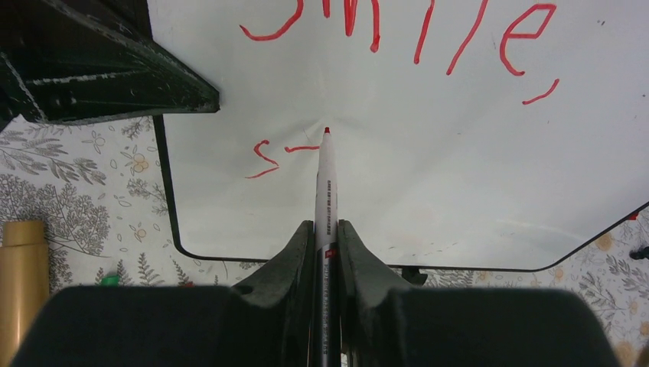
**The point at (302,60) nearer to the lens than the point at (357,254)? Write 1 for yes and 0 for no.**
0

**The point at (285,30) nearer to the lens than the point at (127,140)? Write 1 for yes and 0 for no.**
1

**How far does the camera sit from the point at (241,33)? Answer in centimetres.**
That's 15.7 cm.

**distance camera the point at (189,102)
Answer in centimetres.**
Roughly 17.2 cm from the viewpoint.

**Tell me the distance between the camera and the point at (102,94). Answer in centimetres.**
The depth is 16.2 cm.

